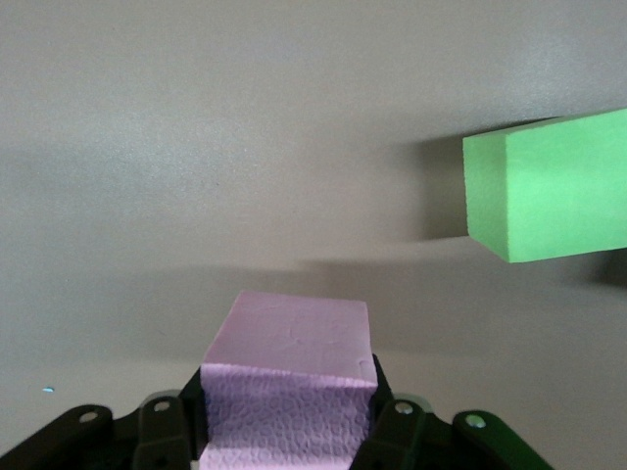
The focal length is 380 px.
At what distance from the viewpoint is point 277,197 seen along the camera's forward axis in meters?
0.23

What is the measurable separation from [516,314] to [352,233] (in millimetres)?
118

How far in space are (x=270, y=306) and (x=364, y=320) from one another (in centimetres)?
4.0

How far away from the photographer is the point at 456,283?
0.24 meters

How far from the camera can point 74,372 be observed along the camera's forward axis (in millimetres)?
272

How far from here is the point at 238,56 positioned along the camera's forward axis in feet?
0.70

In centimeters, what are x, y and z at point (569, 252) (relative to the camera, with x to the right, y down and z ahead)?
(11.5, 0.6, 17.0)

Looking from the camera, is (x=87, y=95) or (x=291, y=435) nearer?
(x=291, y=435)

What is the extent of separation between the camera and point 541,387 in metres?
0.25

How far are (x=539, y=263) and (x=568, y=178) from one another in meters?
0.09

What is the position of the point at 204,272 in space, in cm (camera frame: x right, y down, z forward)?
(-7.3, 2.2, 24.7)

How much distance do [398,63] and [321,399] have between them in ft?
0.59

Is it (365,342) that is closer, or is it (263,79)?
(365,342)

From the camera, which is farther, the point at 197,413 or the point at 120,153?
the point at 120,153

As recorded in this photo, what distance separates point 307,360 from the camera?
13.1 cm

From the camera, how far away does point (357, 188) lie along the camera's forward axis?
22.8 cm

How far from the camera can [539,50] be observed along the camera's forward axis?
0.20m
